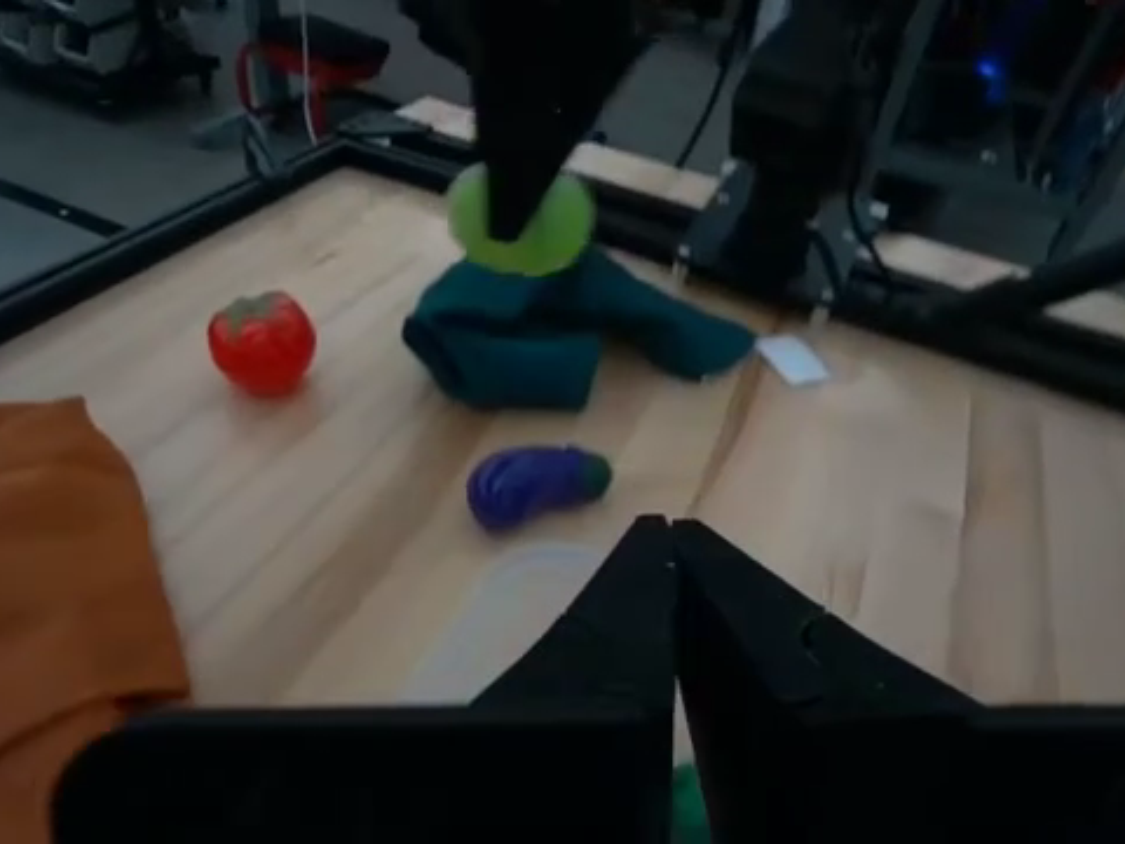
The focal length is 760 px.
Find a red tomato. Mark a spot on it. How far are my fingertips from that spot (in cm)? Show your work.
Where the fingertips would meet: at (672, 562), depth ~ 11.0 cm
Red tomato: at (263, 343), depth ~ 39.6 cm
Forward = object depth - fingertip depth = 39.6 - 11.0 = 28.6 cm
Right of the fingertips ~ -18.7 cm
Down from the fingertips ~ -6.4 cm
Straight-line distance = sqrt(forward**2 + right**2 + down**2) = sqrt(28.6**2 + (-18.7)**2 + (-6.4)**2) = 34.8 cm
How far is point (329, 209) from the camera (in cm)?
59.7
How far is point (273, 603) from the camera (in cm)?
32.5
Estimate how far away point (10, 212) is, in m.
2.195
